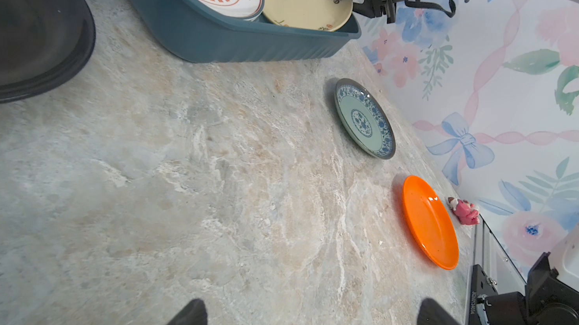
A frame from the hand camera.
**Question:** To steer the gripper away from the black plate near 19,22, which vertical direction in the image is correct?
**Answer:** Down.

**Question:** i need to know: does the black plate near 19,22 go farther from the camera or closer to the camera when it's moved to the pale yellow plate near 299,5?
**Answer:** Farther.

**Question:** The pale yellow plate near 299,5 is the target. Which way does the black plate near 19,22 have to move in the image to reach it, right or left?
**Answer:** Right.

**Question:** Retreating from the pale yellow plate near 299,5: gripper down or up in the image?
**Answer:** Down.

